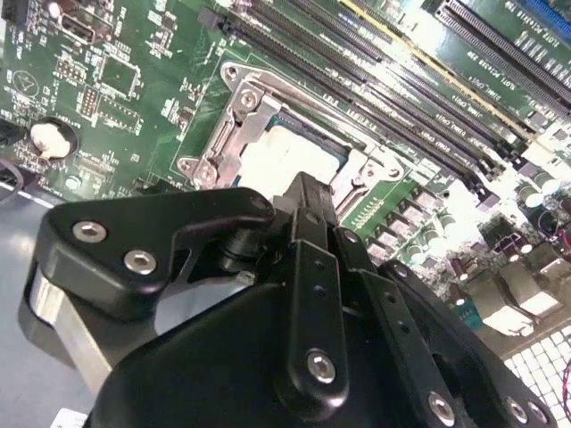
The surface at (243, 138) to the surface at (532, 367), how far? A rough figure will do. 199 millimeters
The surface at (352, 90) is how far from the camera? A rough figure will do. 160 millimeters
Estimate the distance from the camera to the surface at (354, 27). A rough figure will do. 146 millimeters
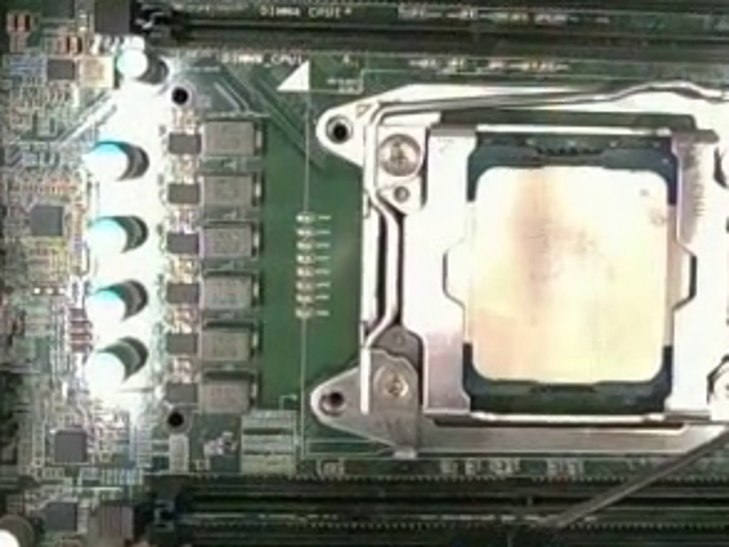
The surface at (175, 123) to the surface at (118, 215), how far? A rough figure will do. 22 millimeters
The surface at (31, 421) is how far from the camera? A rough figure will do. 212 millimeters
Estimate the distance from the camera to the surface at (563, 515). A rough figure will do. 207 millimeters
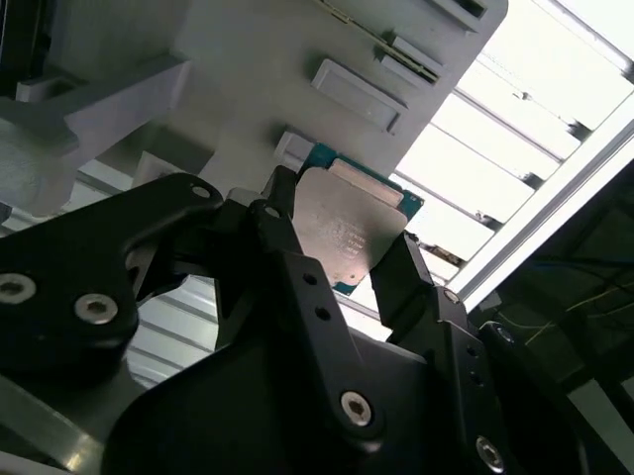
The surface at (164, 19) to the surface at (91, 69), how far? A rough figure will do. 57 millimeters
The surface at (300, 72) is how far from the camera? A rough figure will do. 230 millimeters
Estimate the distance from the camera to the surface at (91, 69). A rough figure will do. 234 millimeters
